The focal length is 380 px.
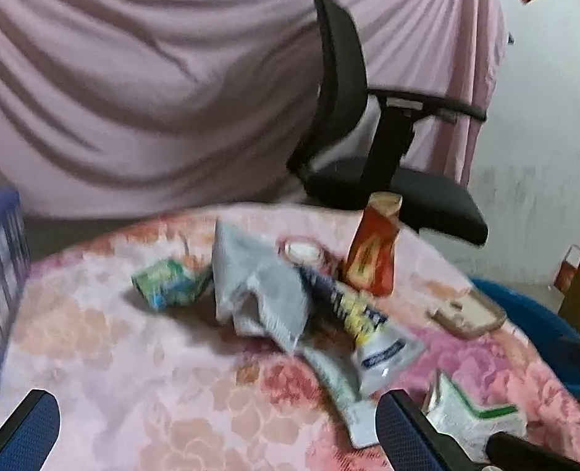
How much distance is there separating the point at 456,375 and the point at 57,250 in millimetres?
1216

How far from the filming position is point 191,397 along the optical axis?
0.18m

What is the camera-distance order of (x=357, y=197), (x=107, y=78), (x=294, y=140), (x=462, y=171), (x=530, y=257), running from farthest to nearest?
1. (x=530, y=257)
2. (x=462, y=171)
3. (x=294, y=140)
4. (x=107, y=78)
5. (x=357, y=197)

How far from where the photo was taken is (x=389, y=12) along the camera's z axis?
109.8 cm

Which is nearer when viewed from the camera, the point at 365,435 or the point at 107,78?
the point at 365,435

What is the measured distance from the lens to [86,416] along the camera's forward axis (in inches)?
5.92

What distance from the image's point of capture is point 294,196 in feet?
4.01

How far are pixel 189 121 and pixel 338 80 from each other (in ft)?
1.60

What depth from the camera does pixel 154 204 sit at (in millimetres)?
1076

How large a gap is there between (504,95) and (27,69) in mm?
1751

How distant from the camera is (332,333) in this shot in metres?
0.25

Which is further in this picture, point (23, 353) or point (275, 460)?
point (23, 353)

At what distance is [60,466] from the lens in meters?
0.12

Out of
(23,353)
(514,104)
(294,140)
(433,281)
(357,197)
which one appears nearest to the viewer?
(23,353)

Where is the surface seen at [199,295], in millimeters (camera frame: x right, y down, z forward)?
(-60, 40, 245)

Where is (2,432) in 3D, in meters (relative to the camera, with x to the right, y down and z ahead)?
(-0.068, 0.047, 0.062)

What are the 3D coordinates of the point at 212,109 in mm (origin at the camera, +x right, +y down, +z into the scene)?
(-209, -366, 1036)

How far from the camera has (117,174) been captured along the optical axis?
3.280 feet

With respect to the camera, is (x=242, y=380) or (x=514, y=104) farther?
(x=514, y=104)

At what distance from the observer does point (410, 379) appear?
218 millimetres

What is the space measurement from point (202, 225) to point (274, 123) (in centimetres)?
80.0

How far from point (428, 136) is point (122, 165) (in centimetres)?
104.4

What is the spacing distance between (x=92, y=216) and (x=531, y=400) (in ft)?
3.65
